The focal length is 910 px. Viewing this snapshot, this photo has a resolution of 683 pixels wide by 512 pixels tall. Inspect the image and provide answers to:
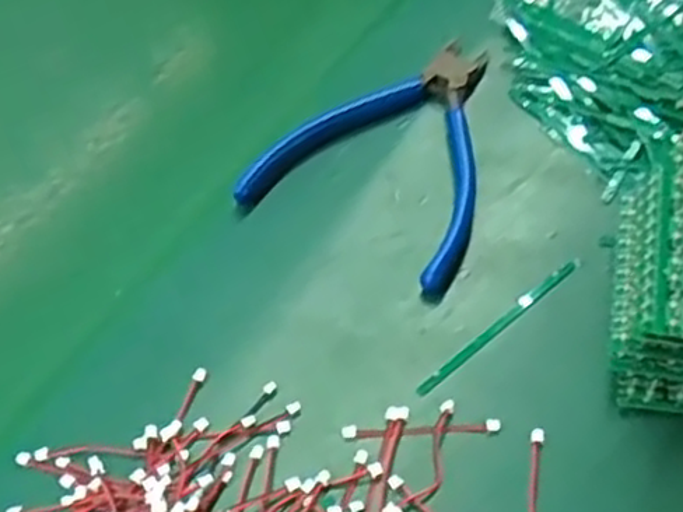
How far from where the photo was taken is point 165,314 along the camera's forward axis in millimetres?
380

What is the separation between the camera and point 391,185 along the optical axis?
1.358ft

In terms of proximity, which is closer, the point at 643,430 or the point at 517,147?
the point at 643,430

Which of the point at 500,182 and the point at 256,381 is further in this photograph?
the point at 500,182

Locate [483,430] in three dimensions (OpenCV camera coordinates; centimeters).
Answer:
(5.3, 6.5, 33.7)

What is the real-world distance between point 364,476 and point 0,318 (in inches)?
18.95

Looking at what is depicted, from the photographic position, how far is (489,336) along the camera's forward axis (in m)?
0.356

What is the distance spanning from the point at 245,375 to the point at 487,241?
119 millimetres

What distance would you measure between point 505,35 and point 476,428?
0.221 metres

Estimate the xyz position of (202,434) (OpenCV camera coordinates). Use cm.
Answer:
(-5.2, 6.7, 34.2)

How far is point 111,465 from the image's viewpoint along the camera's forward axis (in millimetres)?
337

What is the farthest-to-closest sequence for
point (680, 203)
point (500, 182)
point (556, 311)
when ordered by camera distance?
point (500, 182) > point (556, 311) > point (680, 203)

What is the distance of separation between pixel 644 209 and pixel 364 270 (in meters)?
0.117

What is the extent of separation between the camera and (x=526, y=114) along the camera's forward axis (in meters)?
0.436

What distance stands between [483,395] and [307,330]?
0.249ft

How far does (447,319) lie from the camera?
36.8cm

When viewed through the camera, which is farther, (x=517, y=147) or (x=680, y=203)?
(x=517, y=147)

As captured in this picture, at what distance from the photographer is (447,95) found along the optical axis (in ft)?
1.428

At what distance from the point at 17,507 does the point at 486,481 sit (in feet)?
0.558

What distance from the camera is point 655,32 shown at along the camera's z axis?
1.466 feet

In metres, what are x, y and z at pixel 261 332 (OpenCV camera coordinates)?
(-0.033, 0.031, 0.369)

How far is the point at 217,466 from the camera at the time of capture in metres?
0.335

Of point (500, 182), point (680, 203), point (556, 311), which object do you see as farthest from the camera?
point (500, 182)
